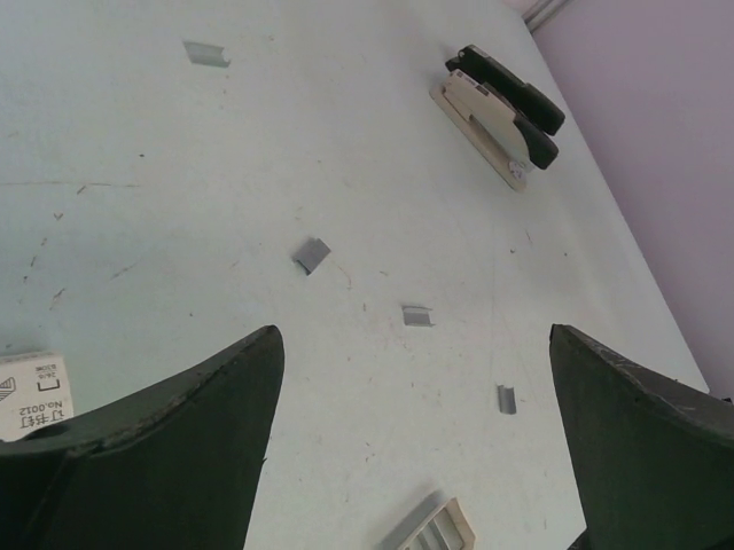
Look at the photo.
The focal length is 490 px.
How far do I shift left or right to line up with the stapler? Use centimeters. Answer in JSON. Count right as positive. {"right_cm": 8.9}
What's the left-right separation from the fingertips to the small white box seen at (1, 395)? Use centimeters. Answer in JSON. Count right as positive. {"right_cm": -15.4}
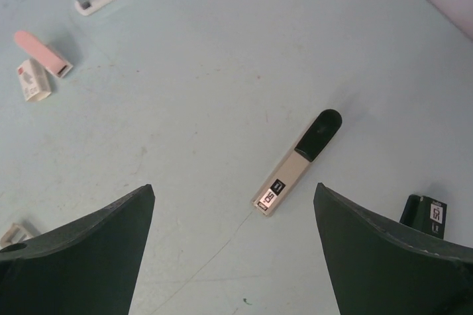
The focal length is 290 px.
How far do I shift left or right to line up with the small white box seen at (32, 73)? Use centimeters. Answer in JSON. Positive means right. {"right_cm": -28.6}
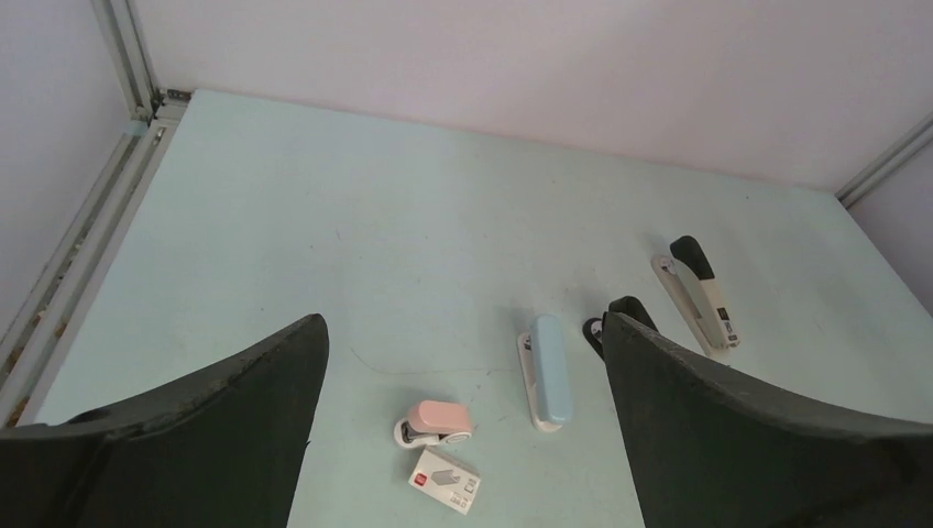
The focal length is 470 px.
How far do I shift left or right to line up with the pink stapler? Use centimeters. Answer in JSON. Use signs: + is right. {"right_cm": -2.5}
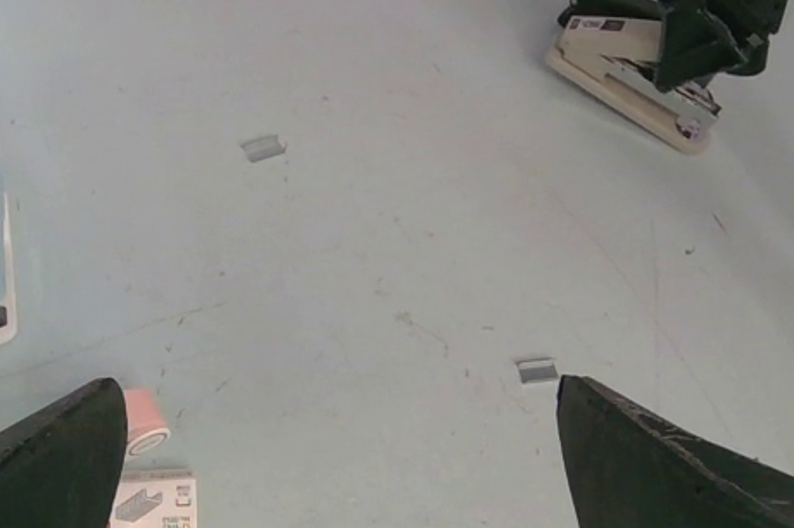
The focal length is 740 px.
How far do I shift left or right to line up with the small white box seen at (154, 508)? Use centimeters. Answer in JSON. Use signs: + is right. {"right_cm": -9.4}
